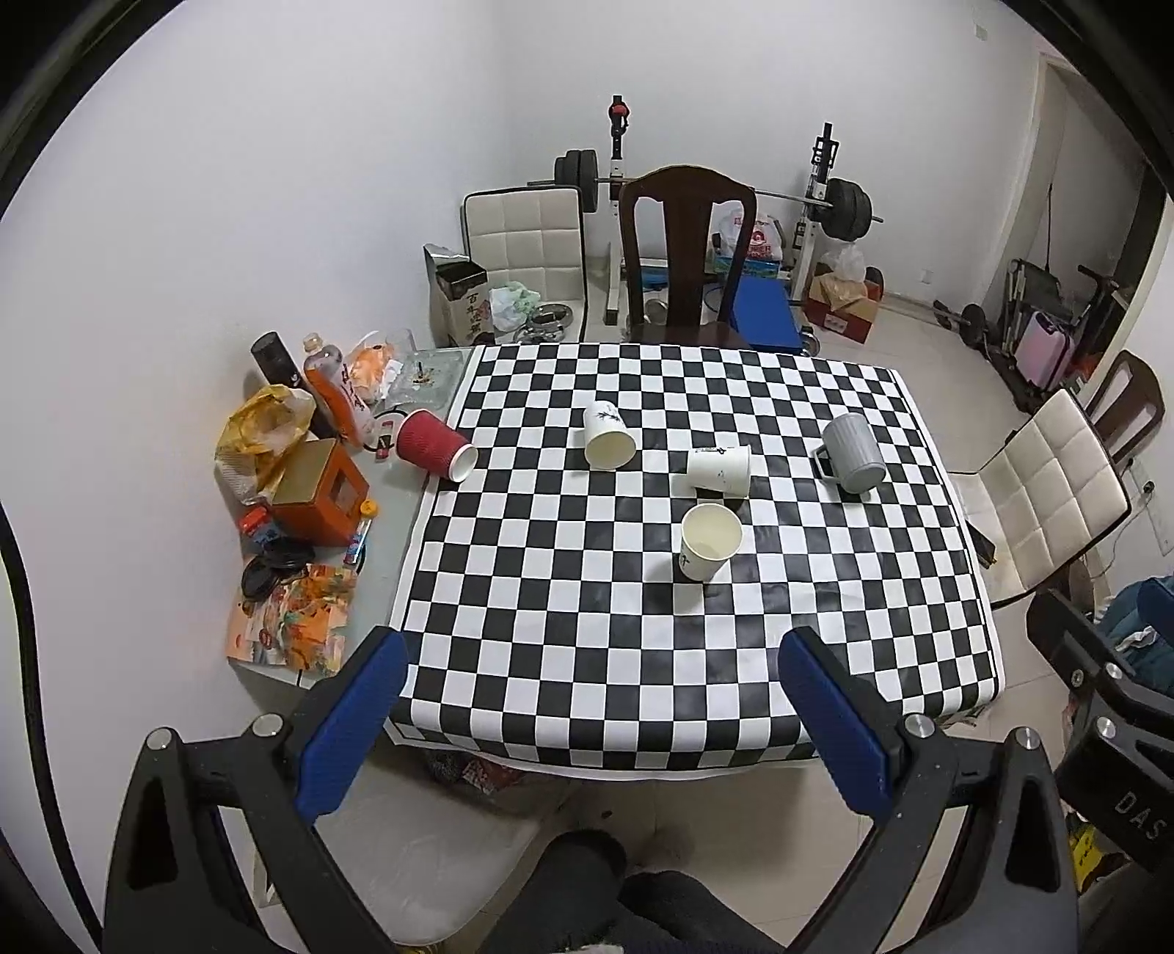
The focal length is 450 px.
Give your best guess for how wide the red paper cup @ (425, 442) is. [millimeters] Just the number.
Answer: 71
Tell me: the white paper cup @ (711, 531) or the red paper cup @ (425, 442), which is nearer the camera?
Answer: white paper cup
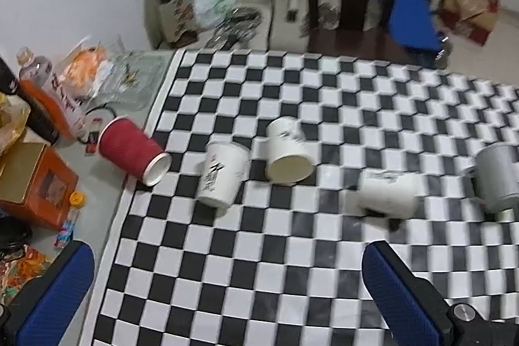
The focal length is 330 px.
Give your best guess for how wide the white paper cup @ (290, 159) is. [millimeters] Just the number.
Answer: 63
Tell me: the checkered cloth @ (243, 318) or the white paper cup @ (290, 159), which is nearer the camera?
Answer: checkered cloth
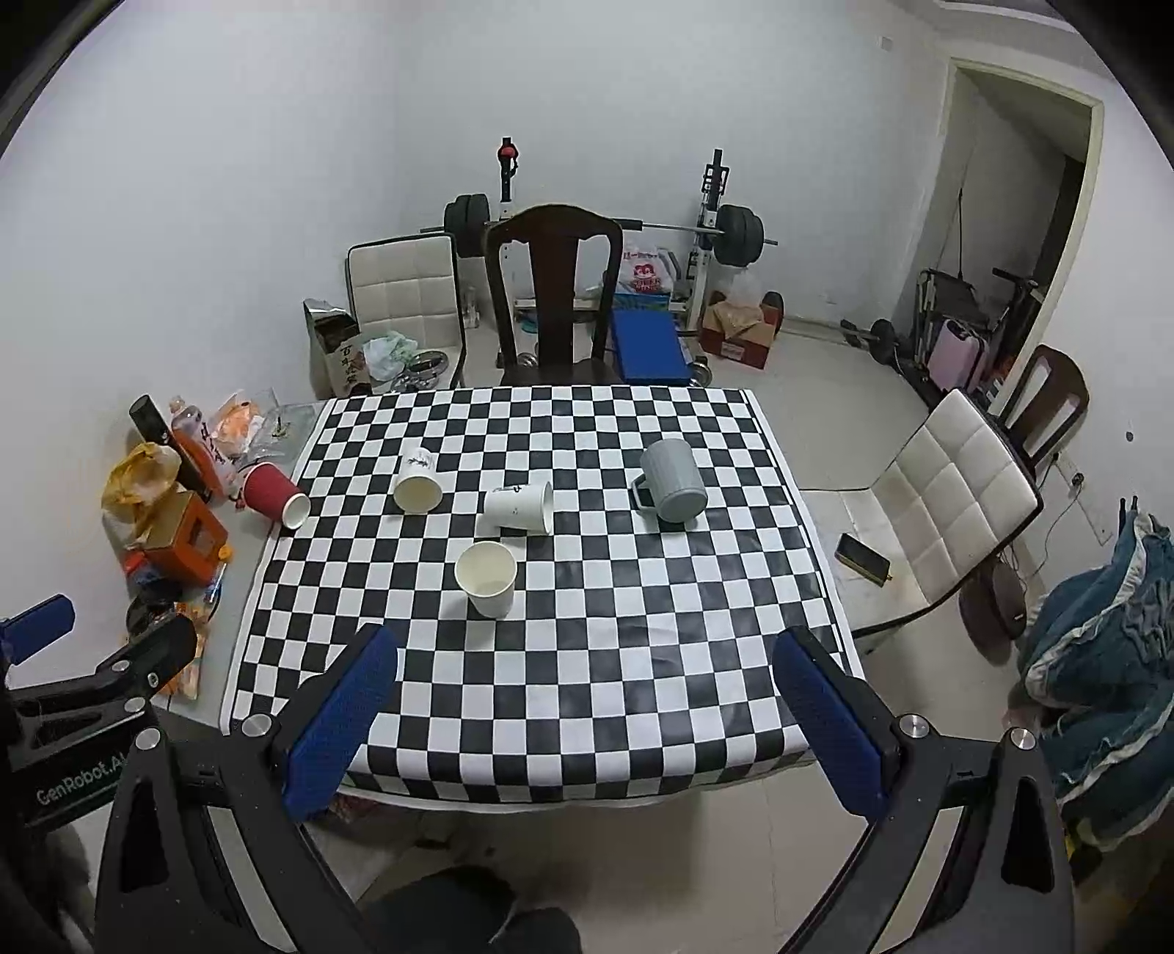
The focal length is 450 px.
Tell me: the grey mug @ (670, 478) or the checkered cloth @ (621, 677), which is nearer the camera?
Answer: checkered cloth
